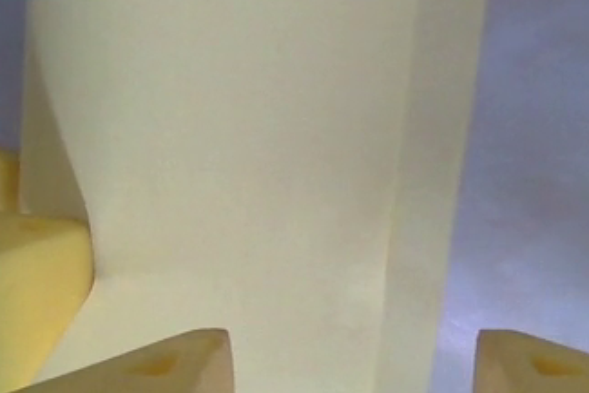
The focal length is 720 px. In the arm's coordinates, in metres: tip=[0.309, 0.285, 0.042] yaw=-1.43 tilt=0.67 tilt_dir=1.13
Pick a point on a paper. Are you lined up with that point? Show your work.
Paper: pixel (234, 8)
Spot straight below the gripper: (461, 287)
Error right in the image ≈ -0.045 m
Error up in the image ≈ 0.048 m
Image right, in the arm's axes = (cos(yaw), sin(yaw)) = (cos(-1.43), sin(-1.43)) = (0.140, -0.990)
Image up, in the arm's axes = (-sin(yaw), cos(yaw)) = (0.990, 0.140)
Move = error right × image right + error up × image up = -0.045 × (0.140, -0.990) + 0.048 × (0.990, 0.140) = (0.041, 0.051) m
New position = tip + move = (0.309, 0.285) + (0.041, 0.051) = (0.350, 0.336) m
Distance to move = √(0.041² + 0.051²) = 0.065 m
Lined up (within 0.02 m)? 0.065 ≥ 0.02, so no
